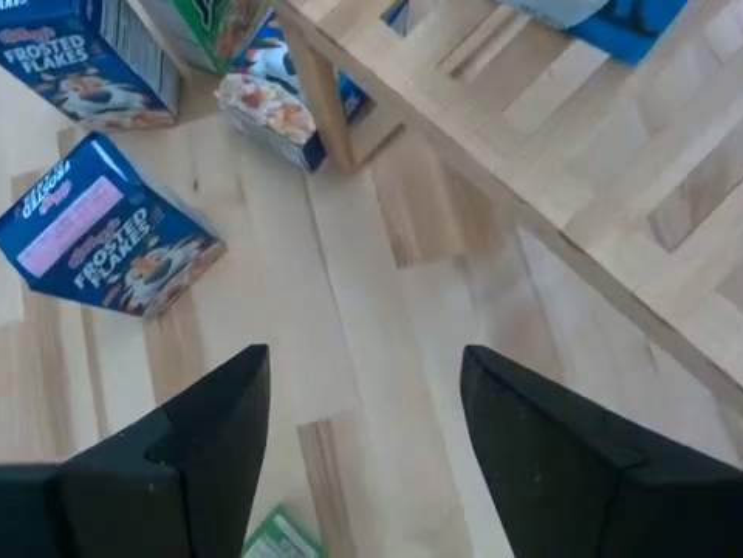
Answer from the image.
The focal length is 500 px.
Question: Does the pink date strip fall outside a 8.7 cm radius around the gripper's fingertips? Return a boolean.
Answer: true

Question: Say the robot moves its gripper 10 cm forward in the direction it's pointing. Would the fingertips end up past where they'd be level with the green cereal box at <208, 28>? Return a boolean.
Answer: false

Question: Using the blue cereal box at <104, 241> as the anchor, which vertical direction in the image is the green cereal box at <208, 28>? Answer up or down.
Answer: up

